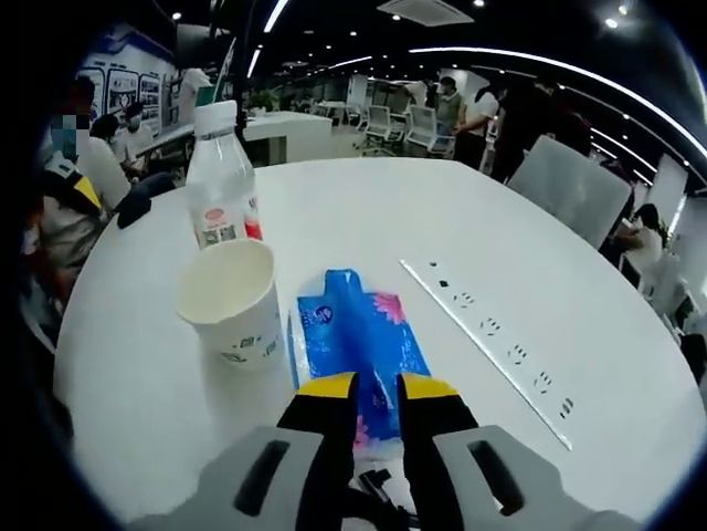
Depth estimate for pixel column 179, row 320, please. Answer in feet. 0.6 ft.
From this vantage point, how far off is the blue tissue pack at column 359, row 343? Answer in feet. 0.5 ft.
depth of the white power strip at column 486, row 326
Answer in feet. 0.8 ft.
